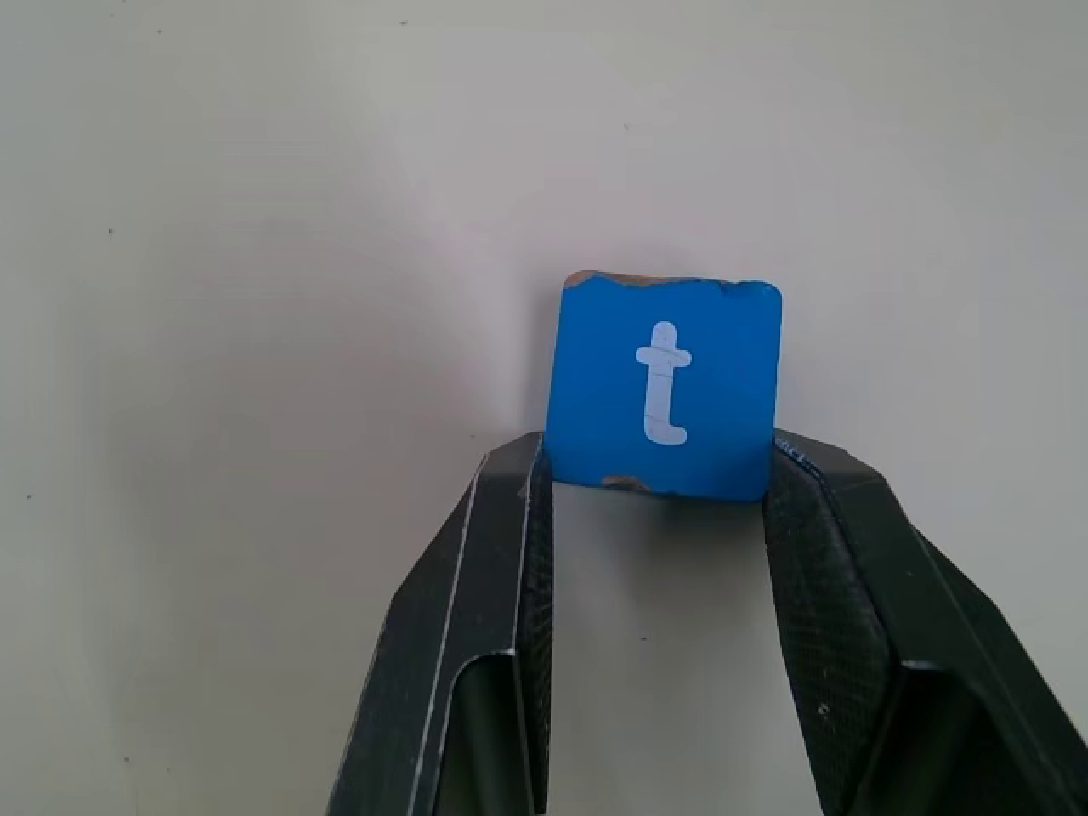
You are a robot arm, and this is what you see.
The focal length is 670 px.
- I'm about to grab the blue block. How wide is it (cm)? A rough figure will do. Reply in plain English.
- Maybe 3 centimeters.
